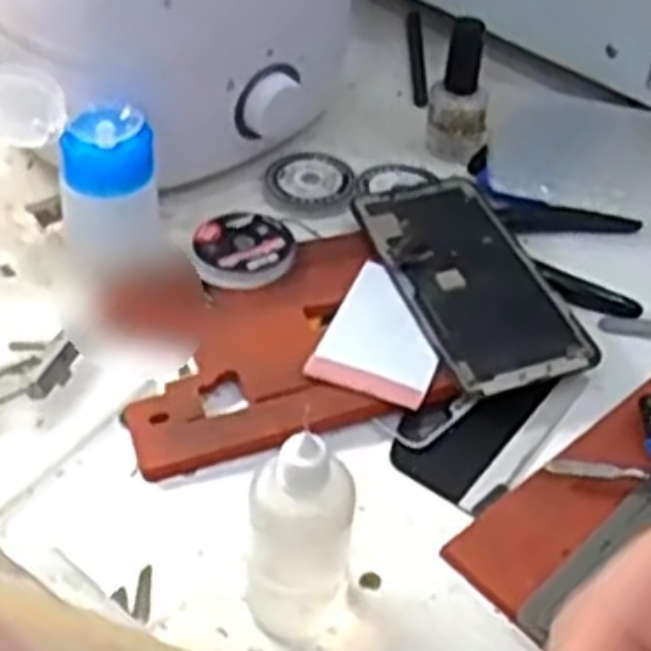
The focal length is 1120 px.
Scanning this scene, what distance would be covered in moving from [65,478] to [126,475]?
23 mm

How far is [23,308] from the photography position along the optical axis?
50.1 centimetres

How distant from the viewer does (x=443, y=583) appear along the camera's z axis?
1.364ft

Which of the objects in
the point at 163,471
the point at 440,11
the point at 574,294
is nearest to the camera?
the point at 163,471

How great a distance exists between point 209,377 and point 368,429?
6.9 cm

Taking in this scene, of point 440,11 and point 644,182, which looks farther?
point 440,11

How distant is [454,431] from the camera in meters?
0.459

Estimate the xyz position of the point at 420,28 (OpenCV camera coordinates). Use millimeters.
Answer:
(61, -191, 703)

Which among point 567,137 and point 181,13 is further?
point 567,137

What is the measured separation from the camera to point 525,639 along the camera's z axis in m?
0.402

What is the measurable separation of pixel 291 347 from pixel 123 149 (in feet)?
0.375

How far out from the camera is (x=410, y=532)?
1.421ft

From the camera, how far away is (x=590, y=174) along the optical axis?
547mm

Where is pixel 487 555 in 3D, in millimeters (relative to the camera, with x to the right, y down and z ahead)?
(59, 82, 416)

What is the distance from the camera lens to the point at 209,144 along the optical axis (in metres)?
0.540

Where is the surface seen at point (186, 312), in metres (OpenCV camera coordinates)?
(-0.060, -0.007, 0.492)

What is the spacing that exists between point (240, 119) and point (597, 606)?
0.390 metres

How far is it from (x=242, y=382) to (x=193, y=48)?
0.152 meters

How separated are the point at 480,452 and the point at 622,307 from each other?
113 mm

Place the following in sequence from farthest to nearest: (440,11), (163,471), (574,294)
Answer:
(440,11), (574,294), (163,471)

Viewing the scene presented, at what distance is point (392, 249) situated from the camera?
0.520 meters

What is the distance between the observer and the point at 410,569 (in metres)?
0.421
